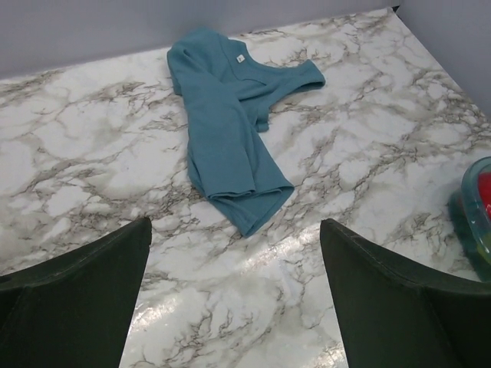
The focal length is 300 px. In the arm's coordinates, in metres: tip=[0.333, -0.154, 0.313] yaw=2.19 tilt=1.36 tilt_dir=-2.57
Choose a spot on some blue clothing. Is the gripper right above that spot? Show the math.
Blue clothing: pixel (229, 91)
Where the gripper would land: (205, 300)
Gap right in the image ≈ 0.019 m
Gap up in the image ≈ 0.344 m
Image right, in the arm's axes = (cos(yaw), sin(yaw)) = (cos(2.19), sin(2.19)) = (-0.580, 0.814)
Image up, in the arm's axes = (-sin(yaw), cos(yaw)) = (-0.814, -0.580)
Move = gap right · image right + gap up · image up = 0.019 · (-0.580, 0.814) + 0.344 · (-0.814, -0.580) = (-0.291, -0.184) m
Target = tip + move = (0.333, -0.154) + (-0.291, -0.184) = (0.042, -0.338) m
Distance to move = √((-0.291)² + (-0.184)²) = 0.344 m
Lined up (within 0.02 m)? 0.344 ≥ 0.02, so no
